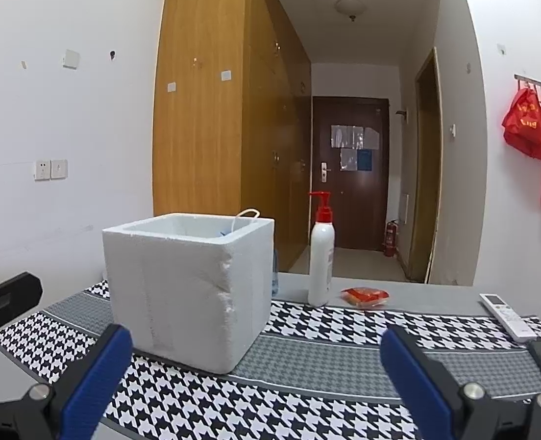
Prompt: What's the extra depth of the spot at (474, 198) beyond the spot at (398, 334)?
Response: around 1.22 metres

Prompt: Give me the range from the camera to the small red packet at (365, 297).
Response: around 0.50 metres

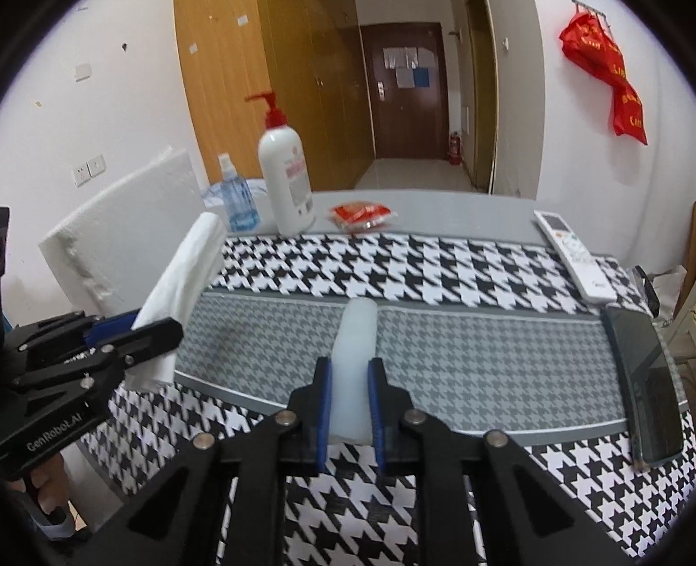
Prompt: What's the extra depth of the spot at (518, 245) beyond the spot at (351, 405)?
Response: around 0.17 metres

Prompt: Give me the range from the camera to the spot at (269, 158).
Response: around 0.29 metres

